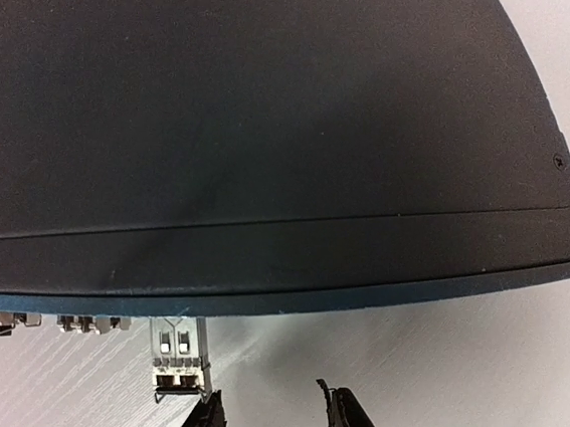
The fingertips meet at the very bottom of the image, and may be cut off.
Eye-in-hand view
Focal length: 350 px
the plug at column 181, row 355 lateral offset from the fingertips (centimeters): 2.4 left
